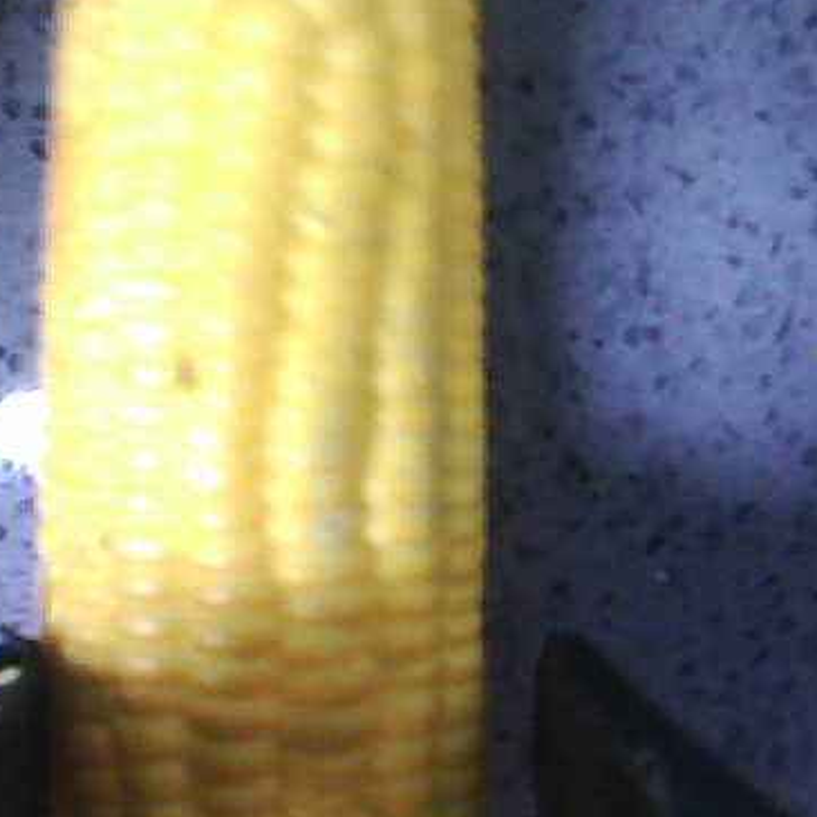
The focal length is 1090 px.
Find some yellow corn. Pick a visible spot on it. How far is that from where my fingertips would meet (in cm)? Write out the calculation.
Where the fingertips would meet: at (303, 717), depth ≈ 11.7 cm
Yellow corn: at (260, 542), depth ≈ 9.3 cm
Ahead = object depth - fingertip depth = 9.3 - 11.7 = -2.4 cm
Right of the fingertips ≈ -0.4 cm
Down from the fingertips ≈ -2.1 cm
Distance = √(ahead² + right² + down²) = √((-2.4)² + (-0.4)² + (-2.1)²) = 3.2 cm
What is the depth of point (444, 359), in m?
0.097
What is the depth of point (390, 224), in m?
0.094
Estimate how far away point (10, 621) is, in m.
0.145
